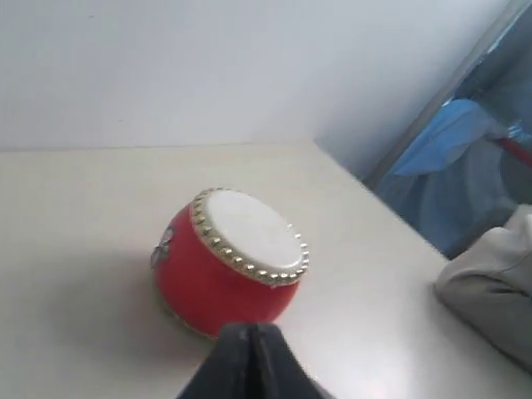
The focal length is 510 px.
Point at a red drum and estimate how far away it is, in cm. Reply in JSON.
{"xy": [231, 269], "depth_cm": 42.4}
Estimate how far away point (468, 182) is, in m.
2.102
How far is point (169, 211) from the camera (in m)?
0.613
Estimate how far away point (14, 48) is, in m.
0.463
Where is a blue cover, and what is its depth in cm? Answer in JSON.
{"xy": [468, 135], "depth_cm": 199.0}
